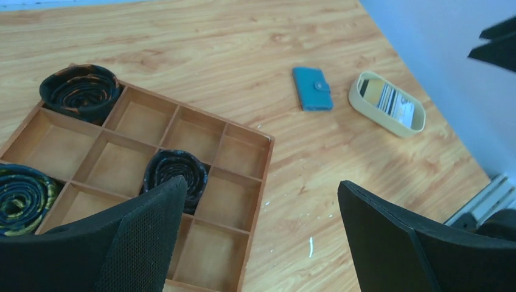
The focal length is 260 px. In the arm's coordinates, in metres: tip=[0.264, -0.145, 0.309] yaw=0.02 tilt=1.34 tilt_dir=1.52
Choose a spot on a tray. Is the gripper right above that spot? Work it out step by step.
Tray: at (151, 124)
Where the gripper would land: (208, 241)
Gap right in the picture ≈ -0.117 m
Gap up in the picture ≈ 0.183 m
Picture right, in the arm's axes = (cos(yaw), sin(yaw)) = (cos(0.02), sin(0.02)) = (1.000, 0.020)
Picture up, in the arm's axes = (-sin(yaw), cos(yaw)) = (-0.020, 1.000)
Move = gap right · picture right + gap up · picture up = -0.117 · (1.000, 0.020) + 0.183 · (-0.020, 1.000) = (-0.121, 0.181) m
New position = tip + move = (0.264, -0.145) + (-0.121, 0.181) = (0.143, 0.036) m
Distance to move = √((-0.121)² + 0.181²) = 0.218 m
Lined up (within 0.02 m)? 0.218 ≥ 0.02, so no
